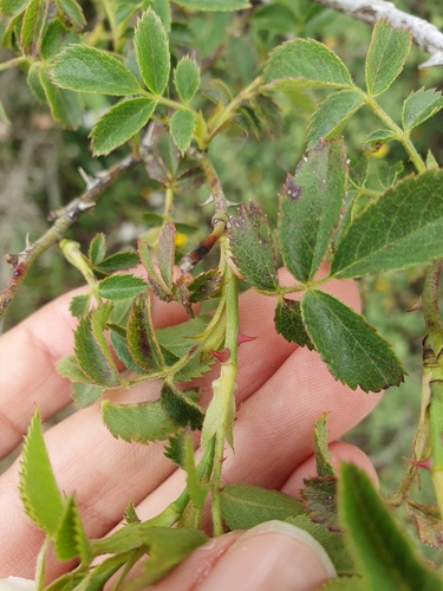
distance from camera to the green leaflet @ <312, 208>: 0.164 m
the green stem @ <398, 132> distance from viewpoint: 0.184 m
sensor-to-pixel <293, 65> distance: 0.193 m
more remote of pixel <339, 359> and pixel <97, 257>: pixel <97, 257>
